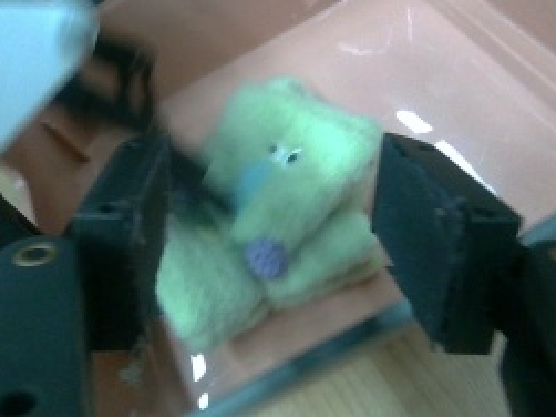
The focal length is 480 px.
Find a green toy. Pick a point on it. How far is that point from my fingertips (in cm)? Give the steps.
Where the fingertips would meet: pixel (263, 178), depth ≈ 11.2 cm
Green toy: pixel (251, 262), depth ≈ 18.0 cm
Ahead = object depth - fingertip depth = 18.0 - 11.2 = 6.8 cm
Right of the fingertips ≈ 0.1 cm
Down from the fingertips ≈ 3.5 cm
Distance = sqrt(ahead^2 + right^2 + down^2) = sqrt(6.8^2 + 0.1^2 + 3.5^2) = 7.6 cm
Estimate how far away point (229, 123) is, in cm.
21.3
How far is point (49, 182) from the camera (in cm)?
24.6
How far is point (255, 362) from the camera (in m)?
0.203
